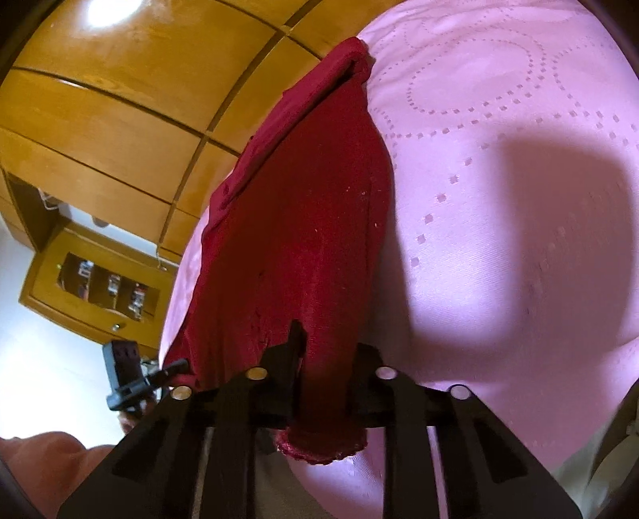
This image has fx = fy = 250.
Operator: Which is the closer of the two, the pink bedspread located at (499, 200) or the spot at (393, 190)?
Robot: the pink bedspread located at (499, 200)
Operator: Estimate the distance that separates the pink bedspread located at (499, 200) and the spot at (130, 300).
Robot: roughly 149.7 inches
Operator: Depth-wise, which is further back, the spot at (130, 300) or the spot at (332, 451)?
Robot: the spot at (130, 300)
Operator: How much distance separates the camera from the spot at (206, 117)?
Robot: roughly 21.5 inches
